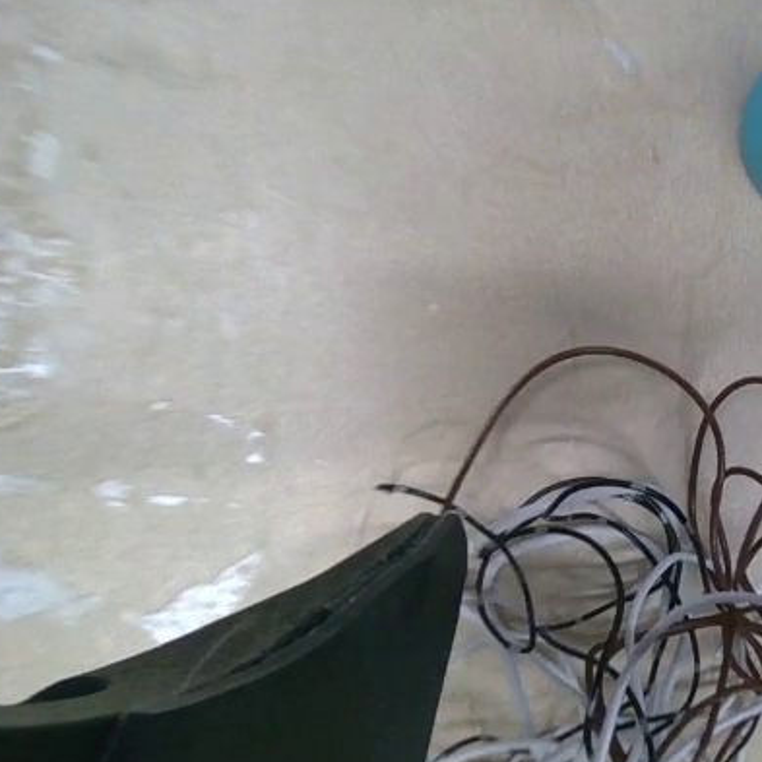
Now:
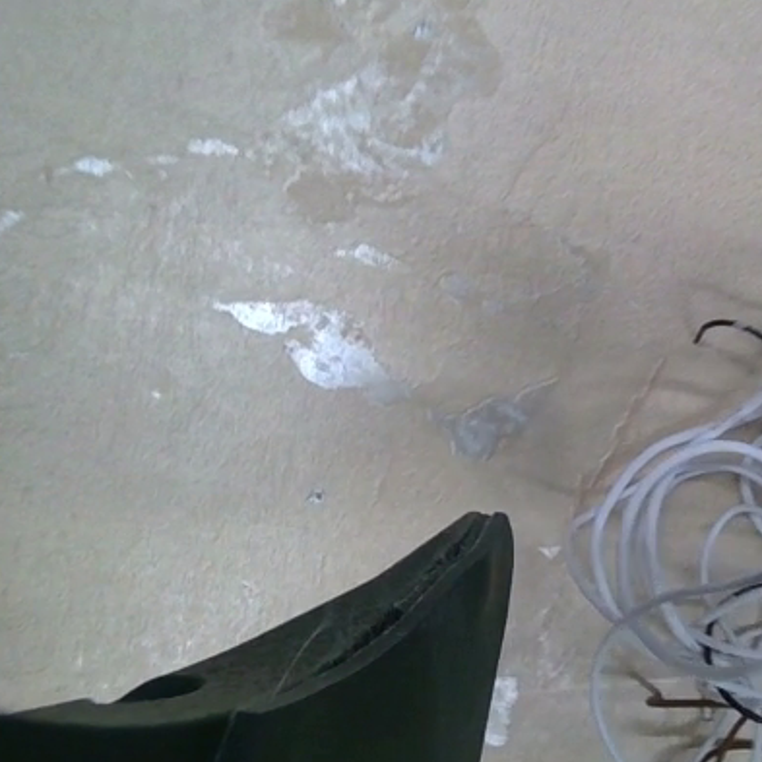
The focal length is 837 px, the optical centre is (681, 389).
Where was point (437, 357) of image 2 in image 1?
[116, 563]
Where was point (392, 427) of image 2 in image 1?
[91, 639]
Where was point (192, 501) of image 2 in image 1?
out of view
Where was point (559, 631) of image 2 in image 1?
out of view
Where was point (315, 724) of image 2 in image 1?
on the gripper
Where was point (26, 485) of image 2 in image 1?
out of view
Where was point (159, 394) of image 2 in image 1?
out of view
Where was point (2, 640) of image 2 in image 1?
out of view
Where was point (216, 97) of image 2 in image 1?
out of view
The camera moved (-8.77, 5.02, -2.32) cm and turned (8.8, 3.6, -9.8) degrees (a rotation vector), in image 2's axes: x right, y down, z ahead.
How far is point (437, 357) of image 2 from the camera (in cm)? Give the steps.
Match in image 1: (116, 563)
Lens distortion: too large to triangulate
Estimated depth ≈ 19.2 cm
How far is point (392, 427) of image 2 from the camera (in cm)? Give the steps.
Match in image 1: (91, 639)
Lens distortion: too large to triangulate
Estimated depth ≈ 19.1 cm
